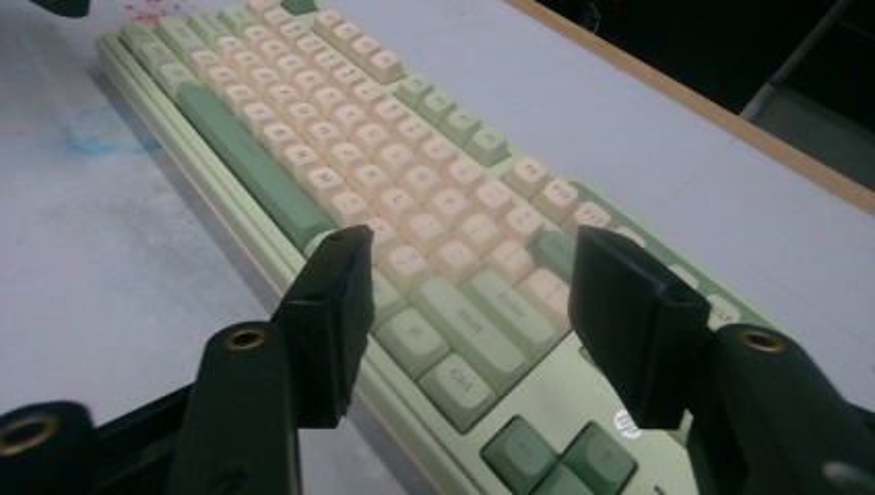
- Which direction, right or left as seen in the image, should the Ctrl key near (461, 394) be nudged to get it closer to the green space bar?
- left
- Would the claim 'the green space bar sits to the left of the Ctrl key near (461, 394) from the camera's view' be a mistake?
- no
